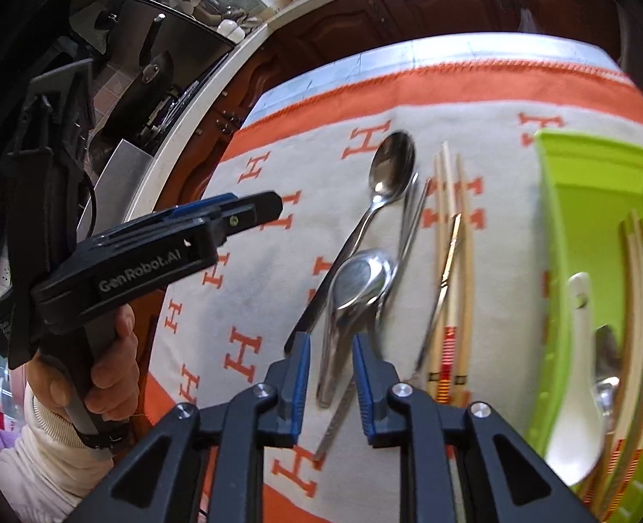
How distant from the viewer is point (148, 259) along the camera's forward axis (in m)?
0.081

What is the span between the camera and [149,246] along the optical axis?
0.080 meters

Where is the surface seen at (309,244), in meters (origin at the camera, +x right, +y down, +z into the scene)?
(-0.010, -0.015, 0.232)

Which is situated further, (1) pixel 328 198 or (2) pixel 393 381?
(1) pixel 328 198

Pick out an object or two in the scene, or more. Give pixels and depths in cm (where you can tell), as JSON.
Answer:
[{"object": "lime-green slotted tray", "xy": [556, 242]}, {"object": "white sleeve", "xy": [51, 448]}, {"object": "white ceramic spoon", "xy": [579, 362]}, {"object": "thin gold utensil", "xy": [453, 250], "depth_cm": 15.3}]

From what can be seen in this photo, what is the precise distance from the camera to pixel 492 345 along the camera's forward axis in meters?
0.125

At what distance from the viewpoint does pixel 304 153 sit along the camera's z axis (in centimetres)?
29.1

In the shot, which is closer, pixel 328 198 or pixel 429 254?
pixel 429 254

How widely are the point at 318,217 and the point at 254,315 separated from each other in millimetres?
109

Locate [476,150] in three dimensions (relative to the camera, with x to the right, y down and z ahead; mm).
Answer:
(125, -92, 173)

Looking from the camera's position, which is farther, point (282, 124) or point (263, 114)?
point (263, 114)

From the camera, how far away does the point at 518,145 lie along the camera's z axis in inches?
5.98

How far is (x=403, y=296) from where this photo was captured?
16.9 centimetres

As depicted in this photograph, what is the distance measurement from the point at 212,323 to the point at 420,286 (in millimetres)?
224

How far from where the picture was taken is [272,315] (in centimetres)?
22.7

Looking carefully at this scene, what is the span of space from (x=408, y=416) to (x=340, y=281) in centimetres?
11.5

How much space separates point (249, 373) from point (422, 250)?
181 millimetres

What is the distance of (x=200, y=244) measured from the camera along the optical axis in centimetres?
9.4
